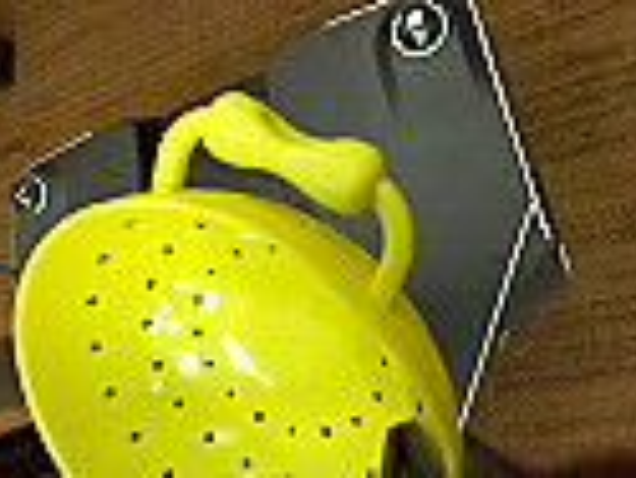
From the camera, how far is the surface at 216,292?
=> Roughly 15.4 centimeters from the viewpoint.
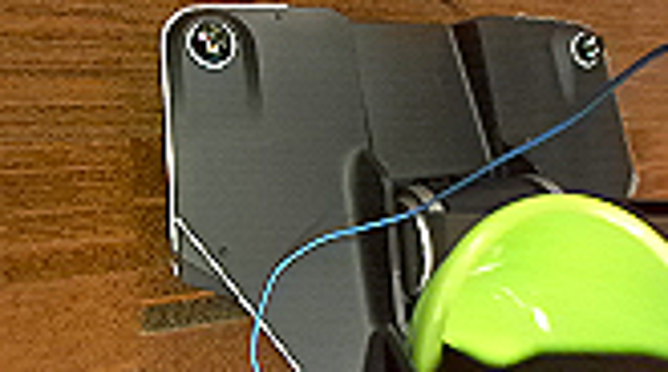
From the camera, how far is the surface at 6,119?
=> Roughly 58.0 centimeters from the viewpoint.
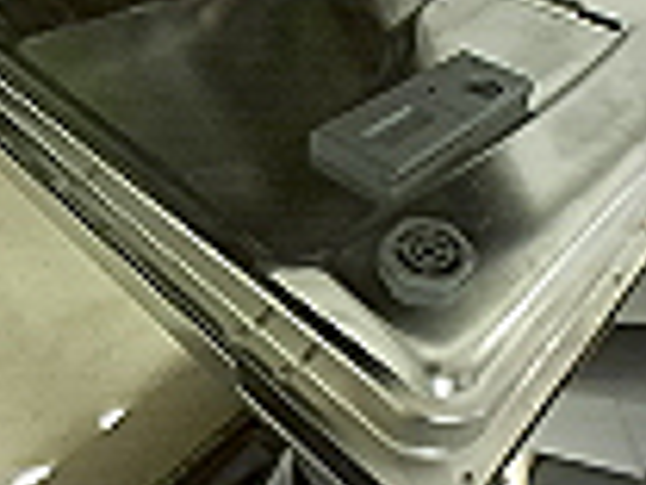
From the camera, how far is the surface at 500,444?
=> Roughly 28.5 centimeters from the viewpoint.
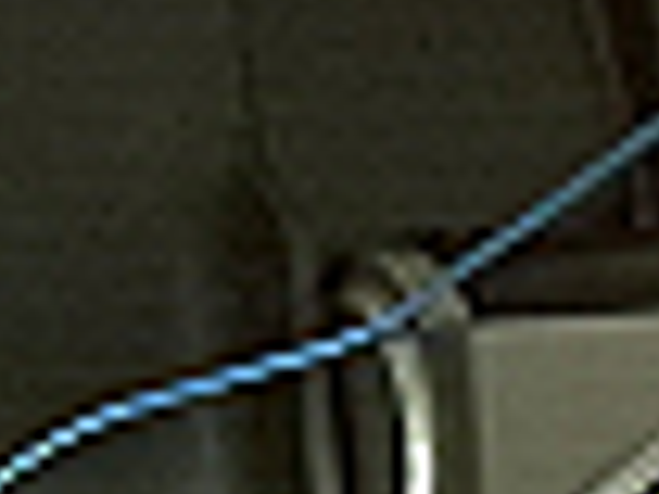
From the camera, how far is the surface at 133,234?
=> Roughly 40.6 centimeters from the viewpoint.
